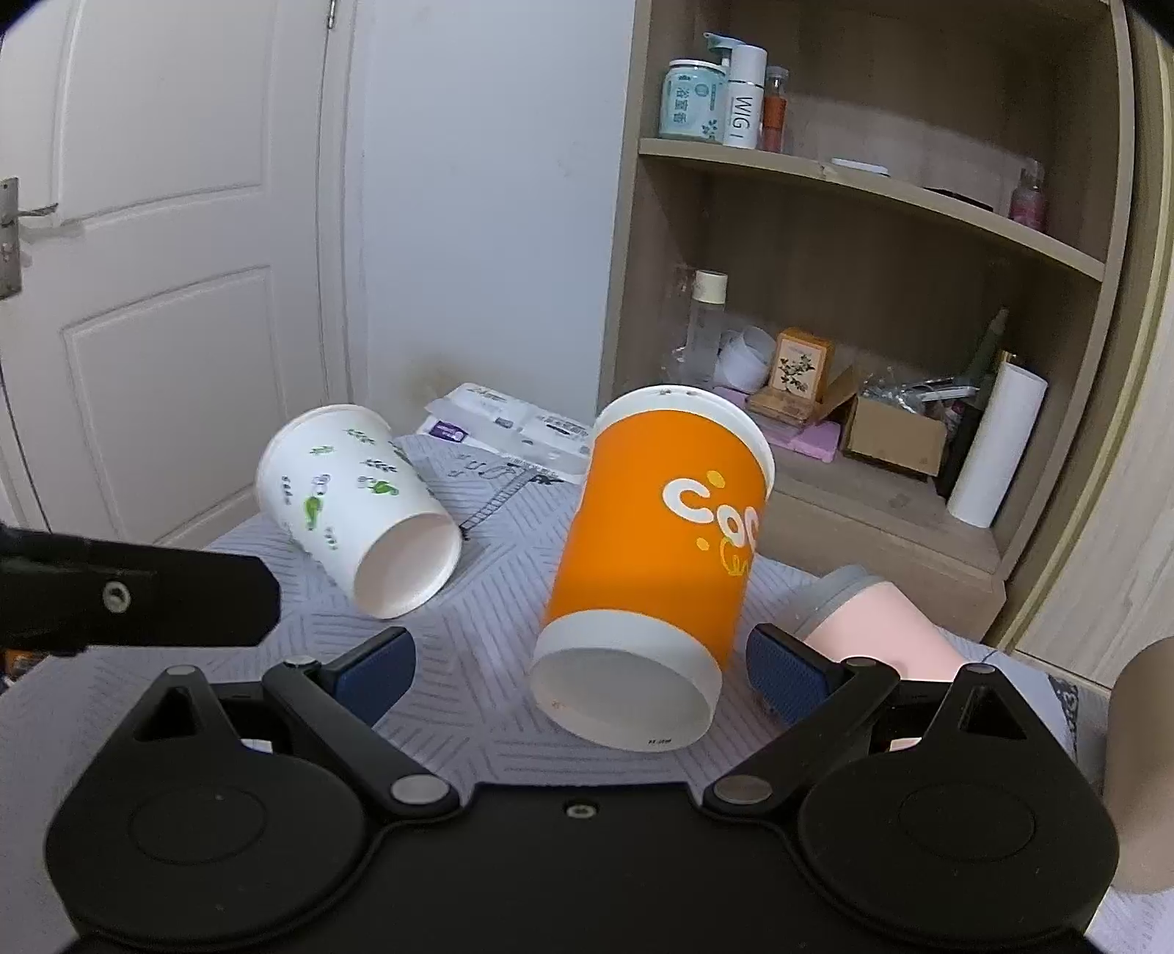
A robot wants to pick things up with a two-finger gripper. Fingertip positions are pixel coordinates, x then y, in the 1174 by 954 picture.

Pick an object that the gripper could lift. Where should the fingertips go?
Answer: [[274, 548], [436, 481]]

